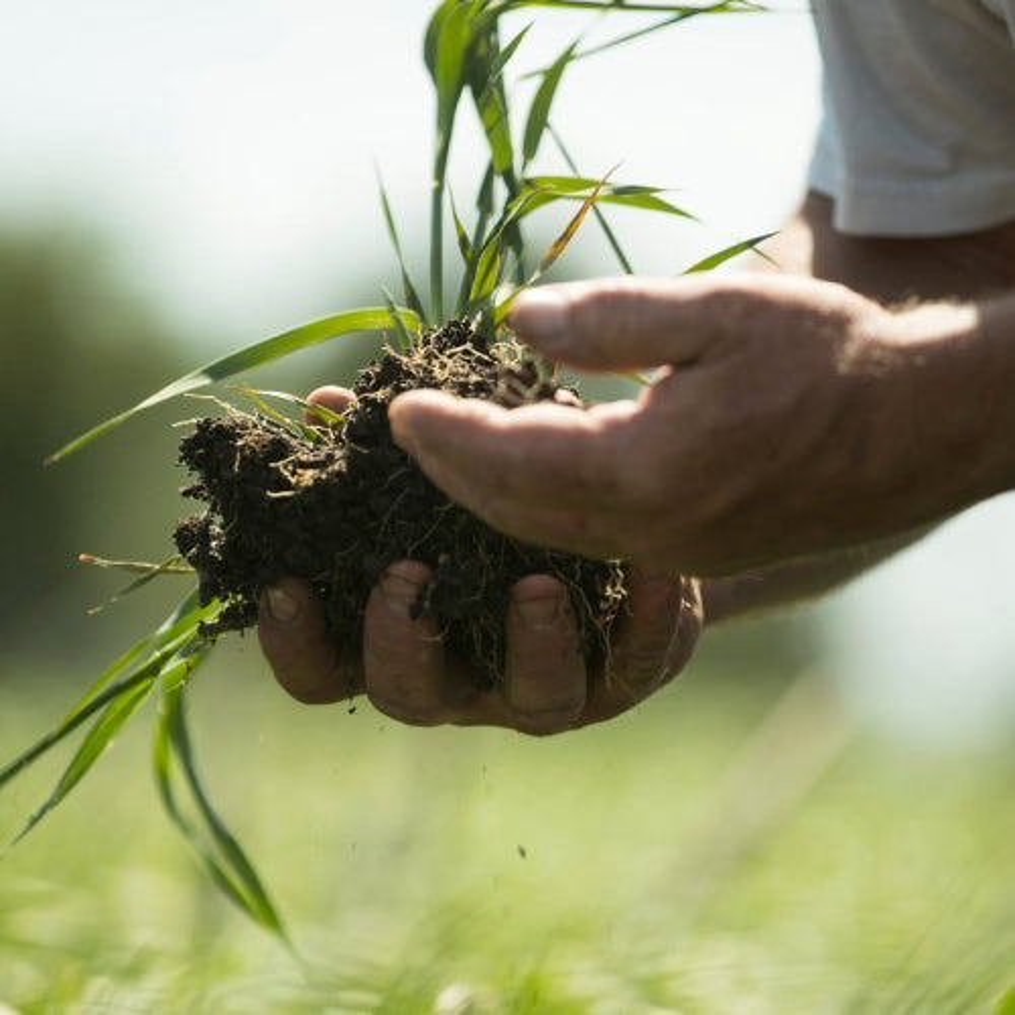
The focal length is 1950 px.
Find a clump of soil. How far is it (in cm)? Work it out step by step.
Location: (374, 510)
Edges: (183, 490), (618, 567)
Apparent span = √((618 - 183)² + (567 - 490)²) = 442 px
Real span ≈ 13.1 cm
Depth = focal length × real span / apparent span = 1950 × 13.1 / 442 = 57.8 cm
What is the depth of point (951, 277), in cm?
72.2
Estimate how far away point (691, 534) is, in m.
0.50
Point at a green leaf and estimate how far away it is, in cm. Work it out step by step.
Location: (254, 360)
Edges: (47, 461), (413, 311)
Apparent span = √((413 - 47)² + (461 - 311)²) = 396 px
Real span ≈ 12.4 cm
Depth = focal length × real span / apparent span = 1950 × 12.4 / 396 = 61.1 cm
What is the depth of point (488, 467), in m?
0.49
